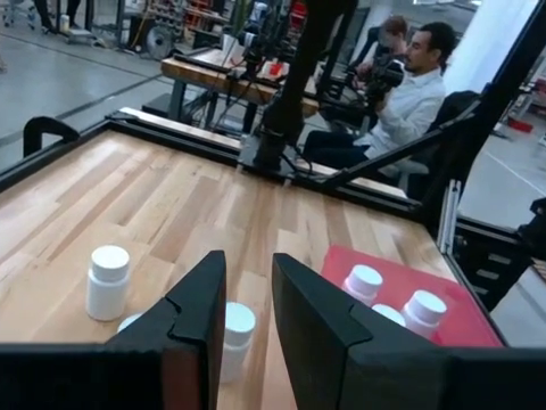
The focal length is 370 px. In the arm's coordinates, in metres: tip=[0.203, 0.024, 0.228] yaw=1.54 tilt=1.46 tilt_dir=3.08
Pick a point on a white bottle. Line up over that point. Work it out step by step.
White bottle: at (107, 289)
Going straight down, the gripper lands: below the image
Gap right in the image ≈ -0.078 m
Gap up in the image ≈ 0.194 m
Image right, in the arm's axes = (cos(yaw), sin(yaw)) = (cos(1.54), sin(1.54)) = (0.031, 1.000)
Image up, in the arm's axes = (-sin(yaw), cos(yaw)) = (-1.000, 0.031)
Move = gap right × image right + gap up × image up = -0.078 × (0.031, 1.000) + 0.194 × (-1.000, 0.031) = (-0.196, -0.072) m
Target = tip + move = (0.203, 0.024) + (-0.196, -0.072) = (0.007, -0.048) m
Length of the move = √((-0.196)² + (-0.072)²) = 0.209 m
Lined up before moving (within 0.02 m)? 0.209 ≥ 0.02, so no
